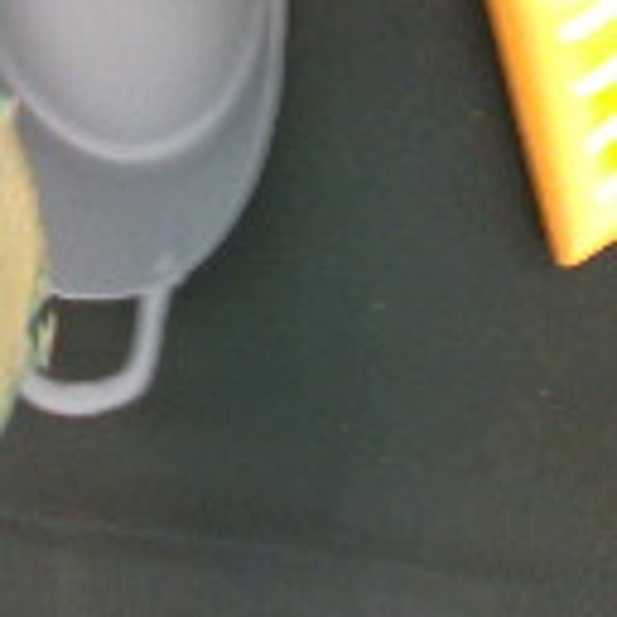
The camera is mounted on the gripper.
Which is closer: the surface at <325, 378>, the golden bread loaf at <566, 122>? Tell me briefly.

The golden bread loaf at <566, 122> is closer to the camera.

Give me the range from the camera to the surface at <392, 383>. I need it in cm. Tell me briefly.

The depth is 24.5 cm.

Which is closer: the surface at <262, 431>, the surface at <156, 103>? Tell me briefly.

The surface at <156, 103>, by the look of it.

How far into the scene is the surface at <542, 55>, counting from the camera? I need it in cm. Tell me briefly.

The camera is 18.0 cm from the surface at <542, 55>.

